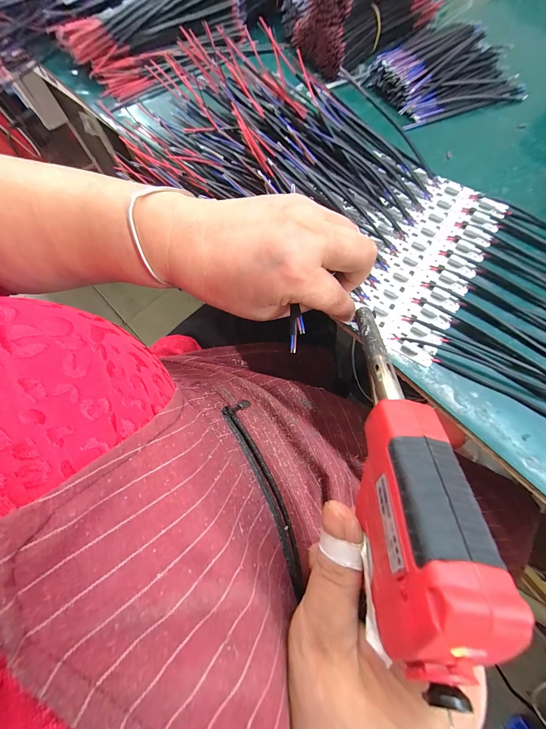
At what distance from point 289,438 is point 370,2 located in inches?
19.31

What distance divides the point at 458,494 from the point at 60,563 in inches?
5.47

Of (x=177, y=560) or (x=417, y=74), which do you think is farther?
(x=417, y=74)

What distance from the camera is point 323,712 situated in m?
0.109

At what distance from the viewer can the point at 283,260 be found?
0.154 meters

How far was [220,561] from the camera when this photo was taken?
0.126 m

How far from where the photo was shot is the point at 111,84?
346mm

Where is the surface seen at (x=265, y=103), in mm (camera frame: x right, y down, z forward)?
(-8, -286, 297)

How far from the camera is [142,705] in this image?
0.081m

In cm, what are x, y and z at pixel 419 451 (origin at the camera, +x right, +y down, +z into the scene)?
(5.9, 3.5, 10.8)

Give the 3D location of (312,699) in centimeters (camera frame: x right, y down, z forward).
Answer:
(1.7, 13.8, 11.2)

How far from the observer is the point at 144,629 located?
0.304 ft

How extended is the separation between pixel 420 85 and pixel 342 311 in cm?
31.5

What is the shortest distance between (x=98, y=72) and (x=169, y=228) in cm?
36.8

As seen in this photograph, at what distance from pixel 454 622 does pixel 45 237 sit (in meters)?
0.275

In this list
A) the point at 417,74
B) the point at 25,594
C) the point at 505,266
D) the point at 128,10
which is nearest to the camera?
the point at 25,594

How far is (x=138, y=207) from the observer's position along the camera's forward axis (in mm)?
172

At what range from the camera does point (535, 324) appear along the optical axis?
0.752ft

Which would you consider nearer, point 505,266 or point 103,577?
point 103,577

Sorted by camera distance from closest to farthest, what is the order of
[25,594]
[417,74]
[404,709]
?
1. [25,594]
2. [404,709]
3. [417,74]

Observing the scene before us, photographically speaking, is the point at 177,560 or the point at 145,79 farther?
the point at 145,79

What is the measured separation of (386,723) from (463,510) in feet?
0.288

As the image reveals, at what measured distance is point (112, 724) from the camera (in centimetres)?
7.6
